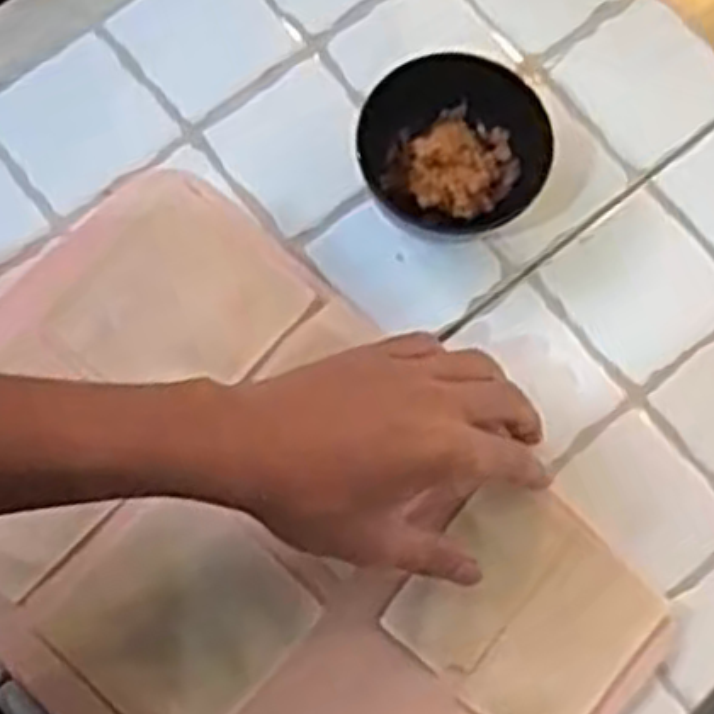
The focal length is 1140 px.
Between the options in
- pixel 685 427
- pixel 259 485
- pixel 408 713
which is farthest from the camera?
pixel 685 427

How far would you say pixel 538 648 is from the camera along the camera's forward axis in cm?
52.5

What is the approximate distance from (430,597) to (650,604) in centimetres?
10.1

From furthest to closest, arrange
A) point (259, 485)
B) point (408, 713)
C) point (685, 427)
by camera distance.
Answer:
point (685, 427) → point (408, 713) → point (259, 485)

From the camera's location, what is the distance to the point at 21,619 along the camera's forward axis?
511 millimetres

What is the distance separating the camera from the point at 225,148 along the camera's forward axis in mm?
604

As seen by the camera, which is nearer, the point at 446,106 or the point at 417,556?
the point at 417,556

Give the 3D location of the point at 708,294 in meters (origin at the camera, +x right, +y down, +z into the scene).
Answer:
(0.176, -0.030, 0.598)

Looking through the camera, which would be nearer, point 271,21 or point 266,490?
point 266,490

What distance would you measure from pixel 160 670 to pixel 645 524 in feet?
0.796

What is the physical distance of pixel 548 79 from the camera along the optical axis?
63.0 cm

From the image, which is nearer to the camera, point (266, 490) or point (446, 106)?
point (266, 490)

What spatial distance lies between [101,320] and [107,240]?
0.148 feet

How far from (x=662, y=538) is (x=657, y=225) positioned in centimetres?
16.3

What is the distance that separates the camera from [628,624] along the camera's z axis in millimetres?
531

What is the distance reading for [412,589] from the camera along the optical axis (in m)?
0.526

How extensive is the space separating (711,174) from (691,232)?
0.034m

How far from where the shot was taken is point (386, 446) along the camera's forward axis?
46.1 centimetres

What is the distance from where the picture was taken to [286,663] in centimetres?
50.9

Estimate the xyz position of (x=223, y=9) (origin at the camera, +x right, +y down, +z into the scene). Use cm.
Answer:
(-7.2, -18.4, 62.7)

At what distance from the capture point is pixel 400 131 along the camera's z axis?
1.905 ft

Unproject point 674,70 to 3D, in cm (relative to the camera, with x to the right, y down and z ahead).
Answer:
(16.5, -14.9, 63.6)

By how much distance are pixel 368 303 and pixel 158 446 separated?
187 millimetres
